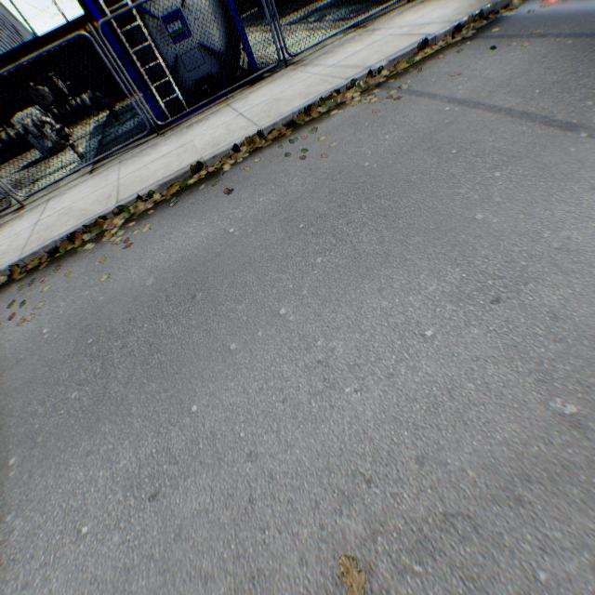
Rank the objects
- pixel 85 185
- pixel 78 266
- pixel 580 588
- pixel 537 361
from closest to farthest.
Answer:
1. pixel 580 588
2. pixel 537 361
3. pixel 78 266
4. pixel 85 185

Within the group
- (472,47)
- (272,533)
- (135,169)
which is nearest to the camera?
(272,533)

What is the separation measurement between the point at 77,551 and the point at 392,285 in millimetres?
2865

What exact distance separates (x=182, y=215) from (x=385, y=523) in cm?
454

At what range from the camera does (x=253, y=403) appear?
2.19m

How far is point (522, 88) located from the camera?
3762mm

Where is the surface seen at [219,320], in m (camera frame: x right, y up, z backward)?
(-0.75, -0.22, -2.87)

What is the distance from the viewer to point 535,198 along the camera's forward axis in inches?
101

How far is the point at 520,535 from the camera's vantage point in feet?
4.42

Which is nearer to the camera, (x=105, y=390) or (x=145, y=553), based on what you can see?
(x=145, y=553)

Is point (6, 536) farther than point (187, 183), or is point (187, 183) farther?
point (187, 183)

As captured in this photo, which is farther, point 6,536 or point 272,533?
point 6,536

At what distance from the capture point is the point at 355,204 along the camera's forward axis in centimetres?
335

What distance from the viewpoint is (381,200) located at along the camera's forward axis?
128 inches

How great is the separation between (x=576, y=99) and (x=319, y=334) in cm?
390

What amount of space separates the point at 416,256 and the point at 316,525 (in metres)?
2.09

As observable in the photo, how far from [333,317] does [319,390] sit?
0.62 metres

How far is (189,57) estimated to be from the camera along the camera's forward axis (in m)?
7.18

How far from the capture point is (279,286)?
9.50ft

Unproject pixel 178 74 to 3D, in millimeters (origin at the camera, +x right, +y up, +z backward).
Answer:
(-2949, 5496, -7344)

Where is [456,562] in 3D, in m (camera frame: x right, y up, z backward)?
(0.73, -1.21, -1.35)

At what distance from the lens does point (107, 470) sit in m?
2.23

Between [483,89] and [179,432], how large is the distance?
216 inches
